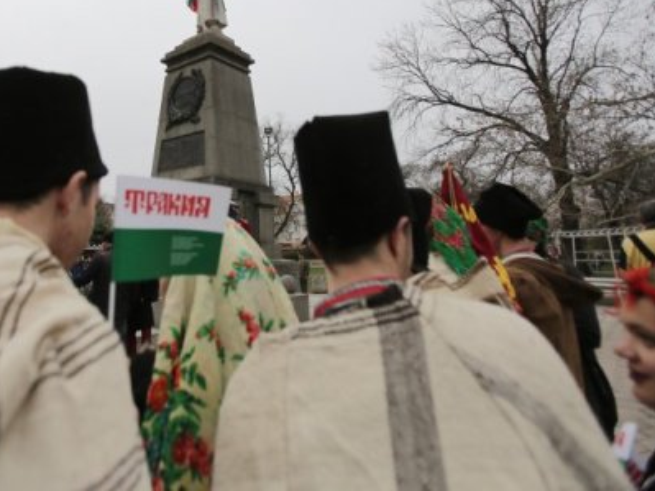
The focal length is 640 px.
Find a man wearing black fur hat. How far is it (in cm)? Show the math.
Pixel: (535, 271)
Endpoints: (491, 186), (583, 386)
Size in pixels = √((583 - 491)² + (386 - 186)²) = 220 px
Real size ≈ 85.0 cm
Distance = focal length · real size / size in pixels = 640 · 85.0 / 220 = 247.3 cm
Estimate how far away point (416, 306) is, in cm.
157.9
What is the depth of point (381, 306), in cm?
158.6
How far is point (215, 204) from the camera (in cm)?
200.5
